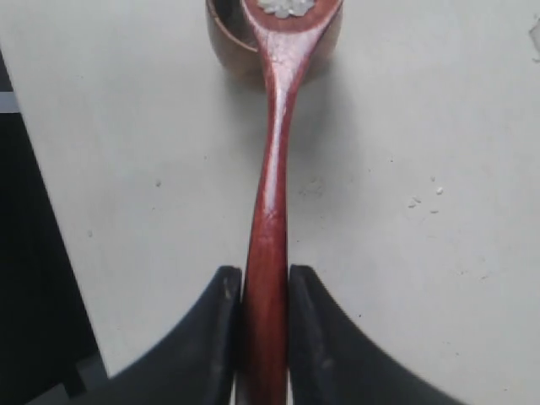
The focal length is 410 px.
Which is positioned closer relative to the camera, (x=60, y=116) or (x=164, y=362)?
(x=164, y=362)

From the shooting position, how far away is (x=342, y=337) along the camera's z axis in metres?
0.08

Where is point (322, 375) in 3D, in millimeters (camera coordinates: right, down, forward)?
(9, 31, 67)

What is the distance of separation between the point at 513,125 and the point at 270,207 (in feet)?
0.77

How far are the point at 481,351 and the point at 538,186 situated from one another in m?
0.11

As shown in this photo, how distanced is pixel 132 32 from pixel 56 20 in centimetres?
5.2

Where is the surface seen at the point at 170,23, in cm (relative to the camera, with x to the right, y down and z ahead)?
(-6.6, -10.8, 27.9)

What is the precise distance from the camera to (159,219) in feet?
0.90

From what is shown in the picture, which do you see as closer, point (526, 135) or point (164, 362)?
point (164, 362)

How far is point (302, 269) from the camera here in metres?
0.11

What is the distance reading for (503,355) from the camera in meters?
0.27

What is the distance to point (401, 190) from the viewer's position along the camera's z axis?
0.27 metres

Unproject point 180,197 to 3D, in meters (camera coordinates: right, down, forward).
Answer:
(-0.058, 0.008, 0.274)

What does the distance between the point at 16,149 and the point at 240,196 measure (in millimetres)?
177

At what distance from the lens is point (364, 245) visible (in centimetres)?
27.1

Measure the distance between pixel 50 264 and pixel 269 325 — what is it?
311 mm

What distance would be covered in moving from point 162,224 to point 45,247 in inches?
5.17

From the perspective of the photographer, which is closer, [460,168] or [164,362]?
[164,362]

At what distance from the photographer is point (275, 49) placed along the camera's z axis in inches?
5.21

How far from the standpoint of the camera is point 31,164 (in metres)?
0.32

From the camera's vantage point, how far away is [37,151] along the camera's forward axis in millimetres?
277
